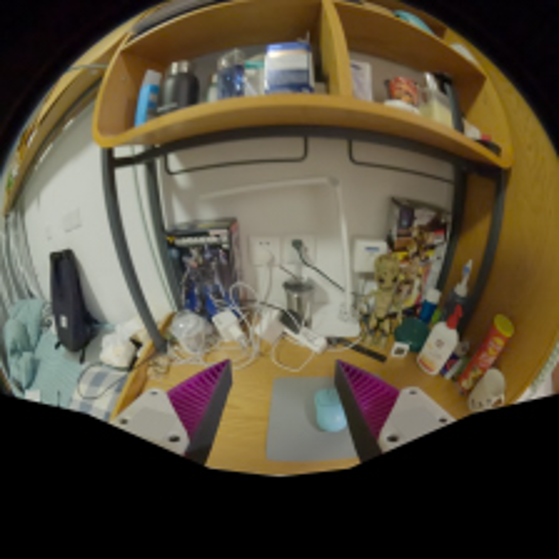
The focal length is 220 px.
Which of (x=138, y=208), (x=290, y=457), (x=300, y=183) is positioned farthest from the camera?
(x=138, y=208)

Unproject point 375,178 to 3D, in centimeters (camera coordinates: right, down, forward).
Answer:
(24.9, -26.1, 48.6)

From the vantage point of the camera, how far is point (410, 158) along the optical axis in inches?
17.35

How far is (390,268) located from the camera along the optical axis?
0.480 m

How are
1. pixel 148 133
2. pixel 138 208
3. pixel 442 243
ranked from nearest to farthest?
pixel 148 133, pixel 442 243, pixel 138 208

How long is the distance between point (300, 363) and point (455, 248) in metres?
0.586

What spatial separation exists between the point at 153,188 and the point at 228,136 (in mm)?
286

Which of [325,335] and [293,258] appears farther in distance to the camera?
[293,258]

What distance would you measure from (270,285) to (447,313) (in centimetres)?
54.1

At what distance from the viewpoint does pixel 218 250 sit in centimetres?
53.1

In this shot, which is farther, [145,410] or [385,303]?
[385,303]

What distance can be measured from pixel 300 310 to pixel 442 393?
460 millimetres

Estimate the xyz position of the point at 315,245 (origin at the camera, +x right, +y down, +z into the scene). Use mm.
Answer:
(99, -91, 594)

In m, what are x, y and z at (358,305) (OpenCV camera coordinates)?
(0.214, 0.073, 0.569)

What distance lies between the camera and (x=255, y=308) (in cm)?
68.9

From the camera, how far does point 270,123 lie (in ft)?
1.045

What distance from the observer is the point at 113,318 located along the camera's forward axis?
82.1 centimetres

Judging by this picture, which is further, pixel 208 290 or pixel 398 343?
pixel 208 290

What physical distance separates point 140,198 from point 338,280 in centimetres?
65.4

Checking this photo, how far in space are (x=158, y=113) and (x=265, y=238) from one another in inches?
16.74

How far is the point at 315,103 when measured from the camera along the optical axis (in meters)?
0.201

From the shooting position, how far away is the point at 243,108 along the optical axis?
210mm

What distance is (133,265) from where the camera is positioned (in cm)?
41.9
